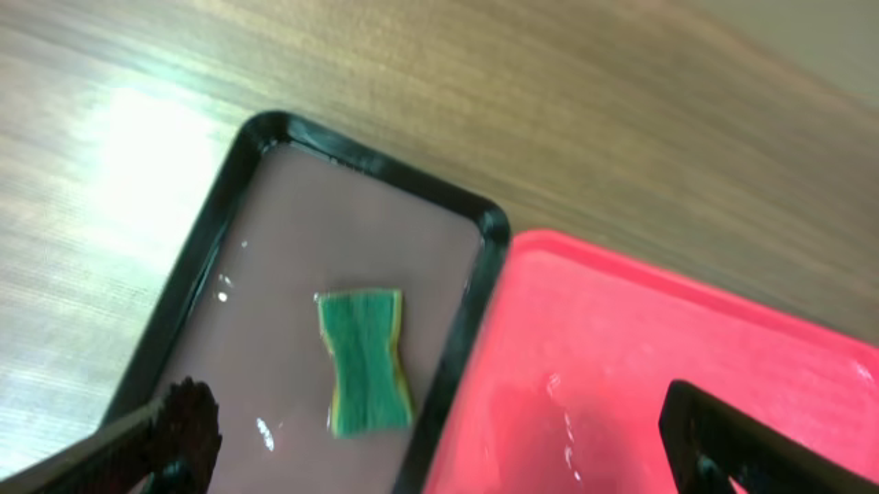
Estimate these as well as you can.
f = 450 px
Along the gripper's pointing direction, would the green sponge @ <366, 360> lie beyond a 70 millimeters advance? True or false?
True
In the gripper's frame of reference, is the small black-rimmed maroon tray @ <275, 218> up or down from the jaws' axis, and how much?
Down 4.4 centimeters
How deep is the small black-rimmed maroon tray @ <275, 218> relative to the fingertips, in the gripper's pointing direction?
~21.3 centimeters
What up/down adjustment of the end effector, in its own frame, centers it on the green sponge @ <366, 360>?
Down 11.8 centimeters
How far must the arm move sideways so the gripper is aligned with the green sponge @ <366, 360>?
Left 4.8 centimeters
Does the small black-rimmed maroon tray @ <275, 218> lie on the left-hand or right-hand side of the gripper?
Left
